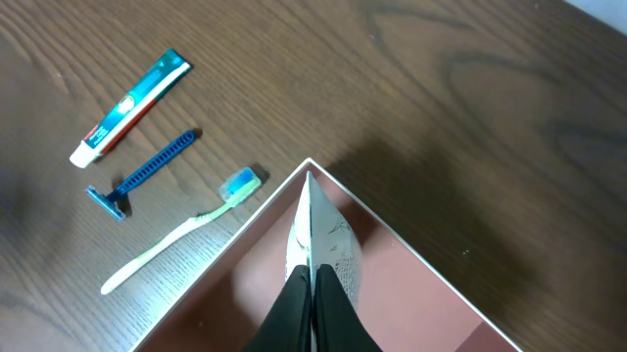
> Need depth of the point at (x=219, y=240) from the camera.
11.8 inches
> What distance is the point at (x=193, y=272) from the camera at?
11.8 inches
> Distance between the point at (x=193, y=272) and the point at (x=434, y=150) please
9.9 inches
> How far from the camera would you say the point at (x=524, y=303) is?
10.4 inches
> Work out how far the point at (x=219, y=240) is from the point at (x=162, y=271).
2.6 inches
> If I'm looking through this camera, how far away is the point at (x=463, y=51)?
11.3 inches
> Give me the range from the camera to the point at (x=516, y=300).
10.5 inches
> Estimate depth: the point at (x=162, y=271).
12.0 inches
